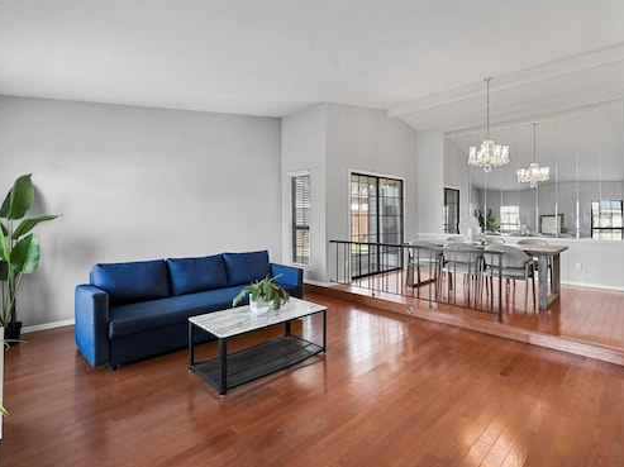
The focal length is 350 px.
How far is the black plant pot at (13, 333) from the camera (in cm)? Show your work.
Edge pixels: (14, 320), (10, 347)
Actual size ≈ 29.9 cm
Size in pixels = √((14 - 10)² + (347 - 320)²) = 27 px
Distance from the camera = focal length × actual size / size in pixels = 350 × 29.9 / 27 = 387.6 cm
